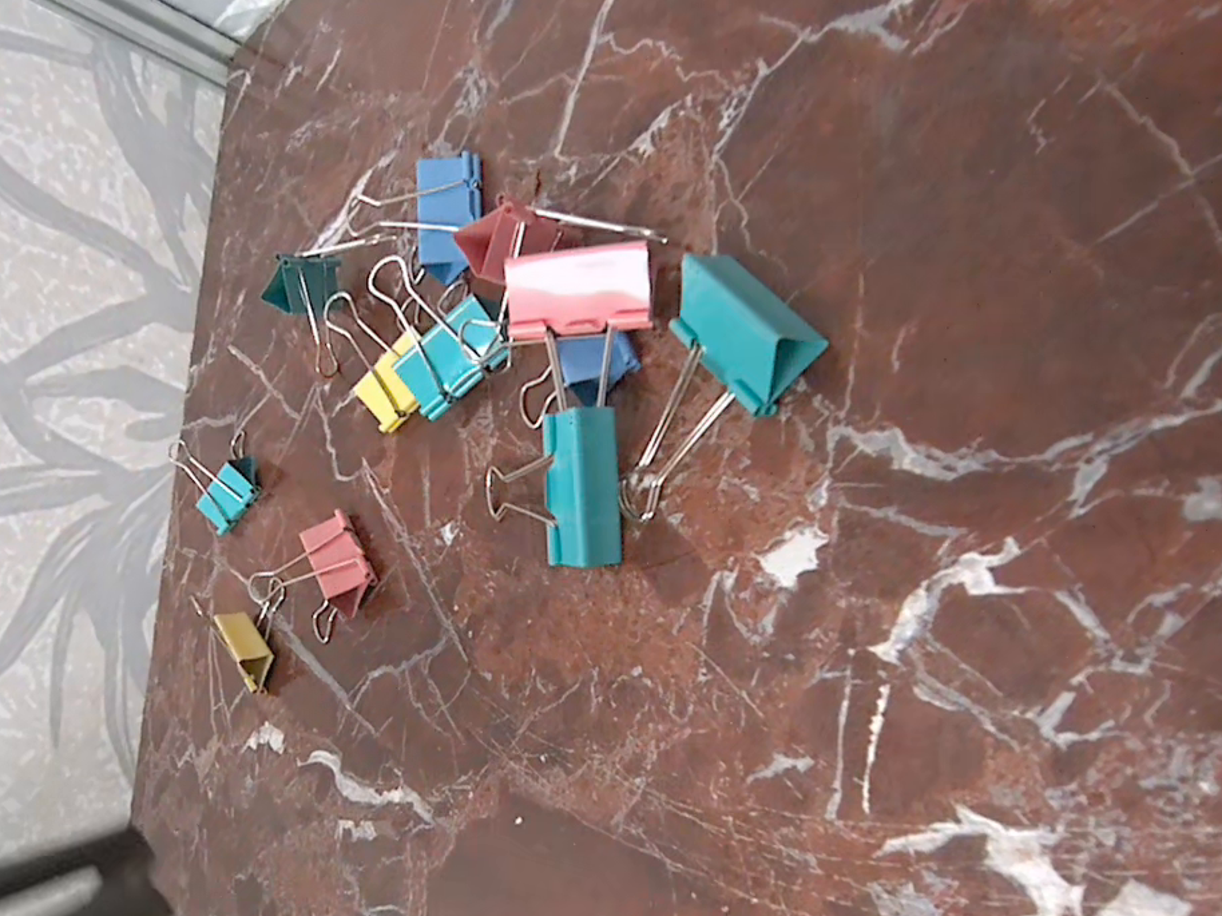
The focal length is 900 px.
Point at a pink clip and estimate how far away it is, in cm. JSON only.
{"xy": [584, 290], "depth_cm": 31.1}
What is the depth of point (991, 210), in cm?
23.2
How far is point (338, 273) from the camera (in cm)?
51.9
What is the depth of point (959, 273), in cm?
23.6
